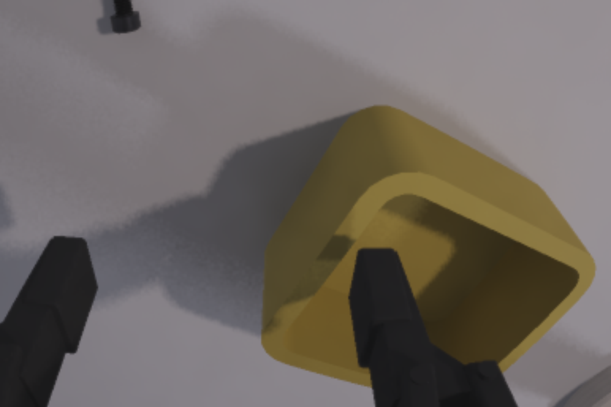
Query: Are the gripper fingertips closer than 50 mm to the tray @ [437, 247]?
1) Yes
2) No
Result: 2
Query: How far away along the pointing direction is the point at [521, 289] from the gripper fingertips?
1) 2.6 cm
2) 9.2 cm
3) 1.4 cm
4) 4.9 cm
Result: 1
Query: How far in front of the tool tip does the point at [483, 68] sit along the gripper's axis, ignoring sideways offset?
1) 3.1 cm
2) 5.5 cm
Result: 2
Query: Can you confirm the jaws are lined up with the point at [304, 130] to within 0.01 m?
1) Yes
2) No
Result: 2
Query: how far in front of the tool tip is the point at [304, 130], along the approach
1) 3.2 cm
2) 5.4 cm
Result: 2
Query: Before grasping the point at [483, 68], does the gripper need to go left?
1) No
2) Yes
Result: 1
